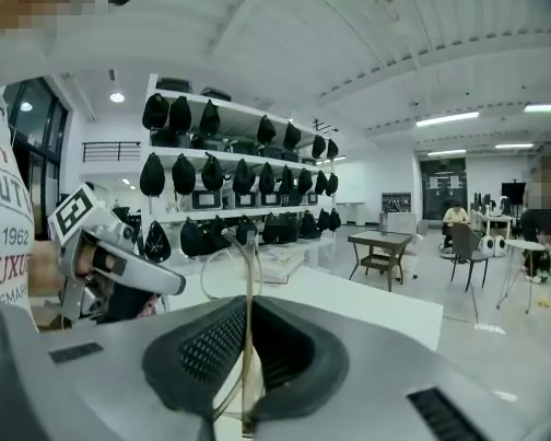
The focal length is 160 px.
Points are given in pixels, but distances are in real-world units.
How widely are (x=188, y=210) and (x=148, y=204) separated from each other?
0.322 m

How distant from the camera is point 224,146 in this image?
4.091 ft

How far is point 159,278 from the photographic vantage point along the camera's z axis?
0.483 feet

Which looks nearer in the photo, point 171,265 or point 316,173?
point 171,265

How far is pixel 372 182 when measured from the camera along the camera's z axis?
15.192 feet

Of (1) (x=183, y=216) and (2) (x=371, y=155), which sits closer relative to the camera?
(1) (x=183, y=216)

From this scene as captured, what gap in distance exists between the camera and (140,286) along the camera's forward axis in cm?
13.5

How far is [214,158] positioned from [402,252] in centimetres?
225.3

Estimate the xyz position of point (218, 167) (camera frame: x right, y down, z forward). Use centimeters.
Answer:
(-36.9, -34.2, 99.5)

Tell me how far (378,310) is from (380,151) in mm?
5333

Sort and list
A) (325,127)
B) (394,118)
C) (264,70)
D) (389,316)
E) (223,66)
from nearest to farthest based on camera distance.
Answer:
(389,316)
(223,66)
(264,70)
(394,118)
(325,127)

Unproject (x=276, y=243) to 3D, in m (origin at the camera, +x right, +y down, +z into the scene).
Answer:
(0.007, 0.230, 1.647)

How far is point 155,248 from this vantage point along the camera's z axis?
0.799 metres

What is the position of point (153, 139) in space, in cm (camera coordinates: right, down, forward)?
(-80.7, -54.4, 85.3)

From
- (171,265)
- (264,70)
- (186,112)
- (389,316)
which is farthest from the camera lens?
(264,70)

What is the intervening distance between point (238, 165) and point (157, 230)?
69.5cm

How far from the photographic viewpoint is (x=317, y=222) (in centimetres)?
178.6

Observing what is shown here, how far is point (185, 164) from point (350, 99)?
3.039m

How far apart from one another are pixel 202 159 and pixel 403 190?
506.2 cm

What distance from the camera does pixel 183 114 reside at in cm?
81.9

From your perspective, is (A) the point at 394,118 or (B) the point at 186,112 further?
(A) the point at 394,118

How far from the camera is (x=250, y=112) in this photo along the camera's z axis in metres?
1.166

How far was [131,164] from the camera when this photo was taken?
4.390 metres
